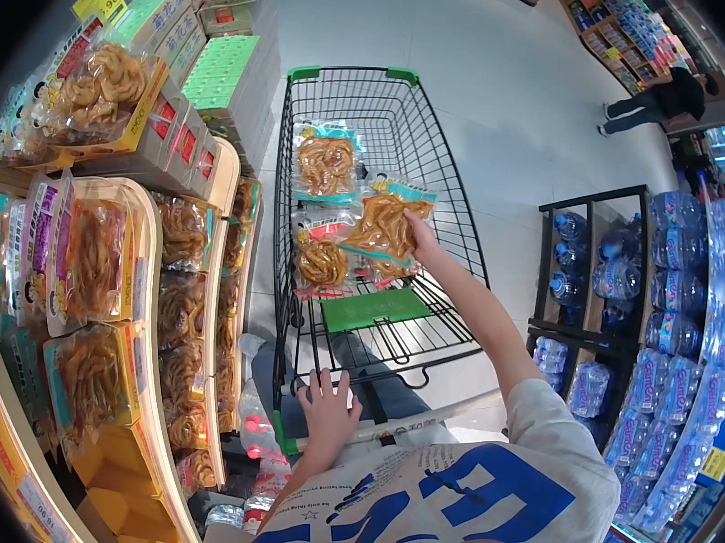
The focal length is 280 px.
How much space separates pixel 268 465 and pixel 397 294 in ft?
3.693

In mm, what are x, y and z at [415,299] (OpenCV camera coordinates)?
(145, 77, 747)

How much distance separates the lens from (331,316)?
0.678m

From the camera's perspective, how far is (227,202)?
0.751 meters

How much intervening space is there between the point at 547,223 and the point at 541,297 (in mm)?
568

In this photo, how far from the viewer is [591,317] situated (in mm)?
1219

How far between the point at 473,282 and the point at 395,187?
32.5 cm

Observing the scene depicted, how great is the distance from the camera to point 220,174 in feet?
2.420

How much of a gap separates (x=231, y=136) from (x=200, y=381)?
847mm

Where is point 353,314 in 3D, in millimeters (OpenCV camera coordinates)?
(-23, 107, 688)

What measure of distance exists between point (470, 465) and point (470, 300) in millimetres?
287

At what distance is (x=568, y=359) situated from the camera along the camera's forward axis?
1.312 metres

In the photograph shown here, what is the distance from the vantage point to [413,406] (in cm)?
56.5

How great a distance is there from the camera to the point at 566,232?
5.174 ft

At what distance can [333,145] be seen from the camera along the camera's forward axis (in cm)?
76.2

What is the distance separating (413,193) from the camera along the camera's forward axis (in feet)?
2.144

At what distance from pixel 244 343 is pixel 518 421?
1.208 meters

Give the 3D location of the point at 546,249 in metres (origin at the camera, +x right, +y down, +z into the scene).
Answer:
(1.372, -0.191, 1.751)
